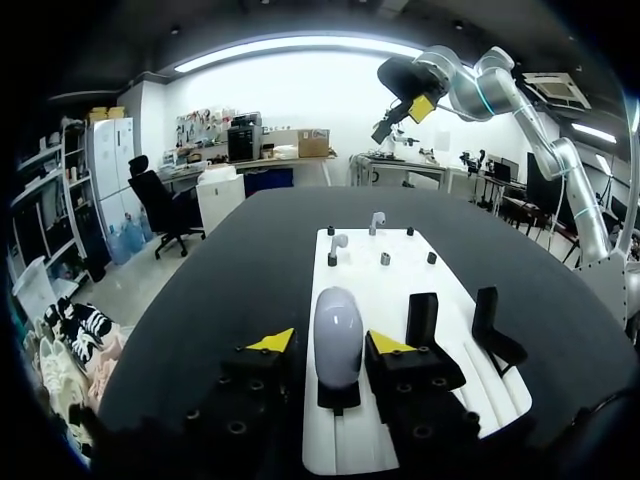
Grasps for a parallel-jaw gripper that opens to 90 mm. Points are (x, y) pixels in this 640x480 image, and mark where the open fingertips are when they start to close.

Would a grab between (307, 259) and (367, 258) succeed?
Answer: Yes

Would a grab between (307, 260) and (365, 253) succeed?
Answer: Yes

